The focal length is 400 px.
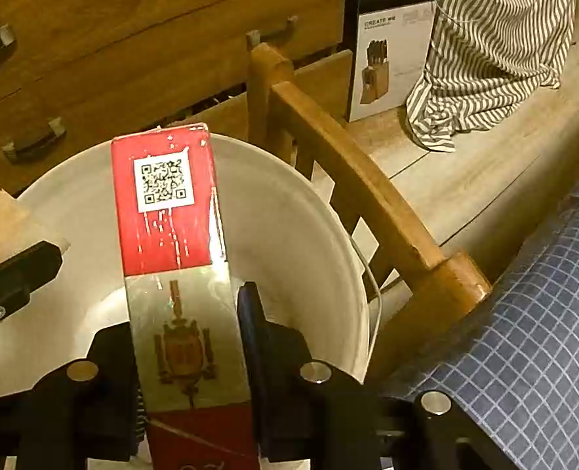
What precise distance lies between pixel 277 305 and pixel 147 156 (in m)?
0.23

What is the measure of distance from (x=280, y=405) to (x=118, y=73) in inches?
22.10

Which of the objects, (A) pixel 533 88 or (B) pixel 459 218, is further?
(A) pixel 533 88

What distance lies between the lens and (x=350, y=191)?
0.27 metres

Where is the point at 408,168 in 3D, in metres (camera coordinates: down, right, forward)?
(-0.145, 0.281, 0.902)

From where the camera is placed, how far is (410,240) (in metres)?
0.23

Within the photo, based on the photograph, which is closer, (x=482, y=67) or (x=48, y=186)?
(x=48, y=186)

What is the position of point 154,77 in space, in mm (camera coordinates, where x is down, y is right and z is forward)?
(-240, -199, 556)

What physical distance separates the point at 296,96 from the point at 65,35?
1.132ft

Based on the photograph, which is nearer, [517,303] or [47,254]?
[47,254]

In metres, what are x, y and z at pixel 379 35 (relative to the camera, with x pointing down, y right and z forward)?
(-0.395, 0.203, 0.743)

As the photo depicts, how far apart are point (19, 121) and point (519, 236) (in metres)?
1.01

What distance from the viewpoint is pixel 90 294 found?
0.33 metres

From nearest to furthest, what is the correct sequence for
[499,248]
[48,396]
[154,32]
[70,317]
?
[48,396]
[70,317]
[154,32]
[499,248]

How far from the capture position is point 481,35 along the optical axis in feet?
2.69

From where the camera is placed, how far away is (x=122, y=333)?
0.09 meters

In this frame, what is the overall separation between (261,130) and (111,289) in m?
0.20

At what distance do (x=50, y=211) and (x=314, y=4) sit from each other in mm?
584

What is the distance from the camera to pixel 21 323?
238 mm

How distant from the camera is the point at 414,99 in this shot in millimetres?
928

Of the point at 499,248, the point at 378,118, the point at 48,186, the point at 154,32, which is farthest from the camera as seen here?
the point at 378,118

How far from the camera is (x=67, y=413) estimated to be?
2.48 inches

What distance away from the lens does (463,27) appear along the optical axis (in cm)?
78.4
